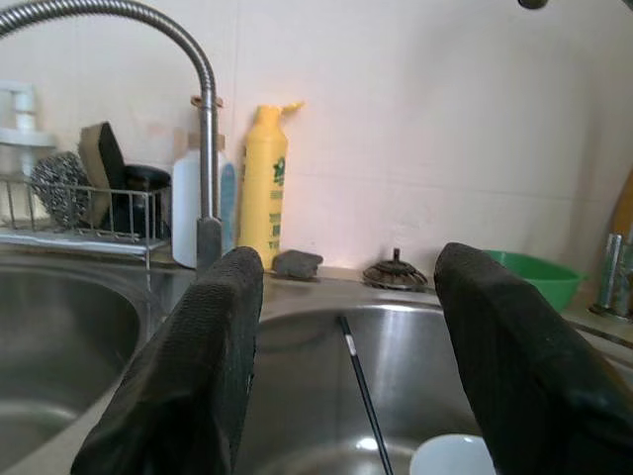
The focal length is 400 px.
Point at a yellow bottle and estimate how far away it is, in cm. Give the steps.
Pixel: (267, 142)
Edges: (242, 179), (282, 185)
Size in the image = sqrt((282 - 242)**2 + (185 - 179)**2) = 40 px
Physical size ~ 4.6 cm
Depth = focal length * physical size / size in the image = 400 * 4.6 / 40 = 46.0 cm
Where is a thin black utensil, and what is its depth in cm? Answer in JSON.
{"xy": [343, 322], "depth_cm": 40.2}
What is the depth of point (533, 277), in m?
0.477
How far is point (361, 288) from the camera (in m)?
0.454
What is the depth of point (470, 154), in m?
0.491
